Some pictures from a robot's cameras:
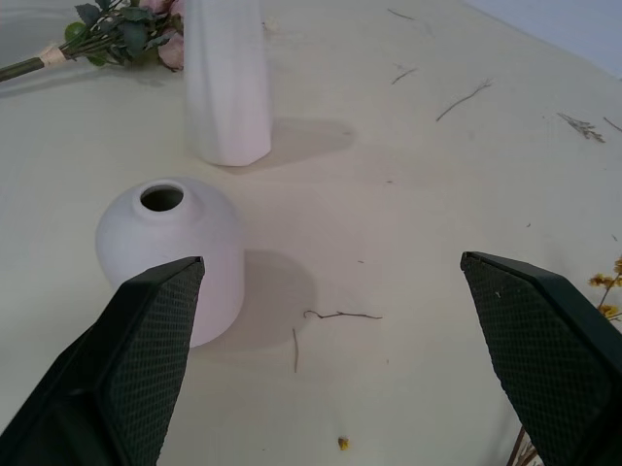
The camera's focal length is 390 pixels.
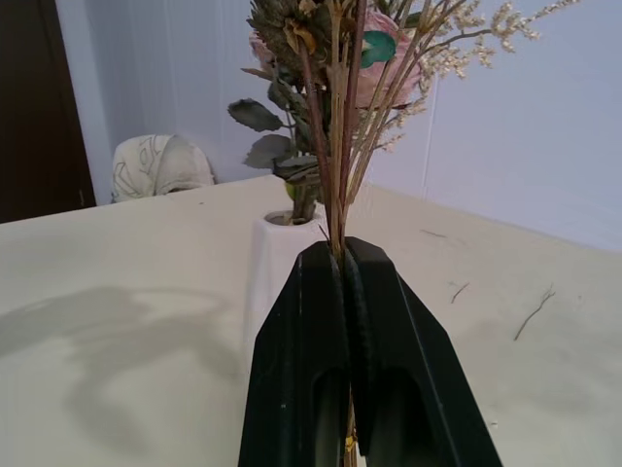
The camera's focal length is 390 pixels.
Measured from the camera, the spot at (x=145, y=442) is 0.255 m away.
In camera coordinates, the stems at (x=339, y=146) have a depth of 0.093 m.
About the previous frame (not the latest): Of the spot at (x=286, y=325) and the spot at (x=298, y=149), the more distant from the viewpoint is the spot at (x=298, y=149).
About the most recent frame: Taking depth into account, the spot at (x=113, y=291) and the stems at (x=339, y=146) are 0.413 m apart.
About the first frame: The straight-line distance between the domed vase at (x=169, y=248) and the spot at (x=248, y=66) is 0.163 m.
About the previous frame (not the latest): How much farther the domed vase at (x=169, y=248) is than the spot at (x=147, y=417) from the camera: 0.109 m.
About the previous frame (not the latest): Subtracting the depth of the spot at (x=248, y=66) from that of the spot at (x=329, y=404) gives -0.061 m.
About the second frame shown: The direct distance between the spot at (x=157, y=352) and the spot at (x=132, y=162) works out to 1.120 m.
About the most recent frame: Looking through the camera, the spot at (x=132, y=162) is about 1.303 m away.
